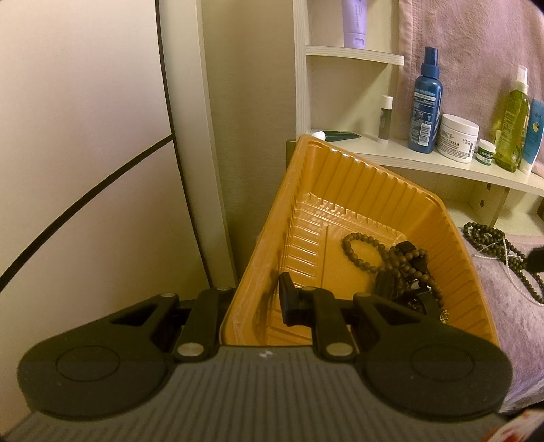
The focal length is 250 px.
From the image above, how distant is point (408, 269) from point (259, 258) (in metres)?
0.167

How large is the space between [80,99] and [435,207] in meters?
0.450

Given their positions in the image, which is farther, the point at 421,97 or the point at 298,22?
the point at 421,97

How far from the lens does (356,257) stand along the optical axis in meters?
0.242

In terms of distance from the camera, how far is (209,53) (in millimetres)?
343

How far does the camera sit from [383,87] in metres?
0.317

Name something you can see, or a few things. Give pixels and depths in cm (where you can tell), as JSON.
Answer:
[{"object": "white cream jar", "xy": [457, 137], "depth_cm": 26.7}, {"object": "pale corner shelf", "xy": [424, 163], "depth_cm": 28.0}, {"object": "pinkish towel", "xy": [476, 51]}, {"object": "lilac tube", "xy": [355, 20], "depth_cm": 22.6}, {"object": "blue spray bottle", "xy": [426, 108], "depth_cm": 26.7}, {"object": "green bottle", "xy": [512, 135]}]

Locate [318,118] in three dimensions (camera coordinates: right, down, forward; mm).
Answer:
(81, -154, 372)

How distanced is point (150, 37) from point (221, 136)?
22.0 centimetres

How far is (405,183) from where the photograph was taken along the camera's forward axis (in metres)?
0.288

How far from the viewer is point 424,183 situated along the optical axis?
384 millimetres

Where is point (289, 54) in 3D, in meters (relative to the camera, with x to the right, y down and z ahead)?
(0.035, -0.249, 0.333)

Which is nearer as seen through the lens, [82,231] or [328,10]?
[82,231]

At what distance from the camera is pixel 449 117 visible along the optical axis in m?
0.272

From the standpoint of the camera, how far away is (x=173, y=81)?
13.48 inches

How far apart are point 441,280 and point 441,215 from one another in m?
0.092

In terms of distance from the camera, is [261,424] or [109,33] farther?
[109,33]

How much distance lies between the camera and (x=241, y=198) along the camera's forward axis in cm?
50.6
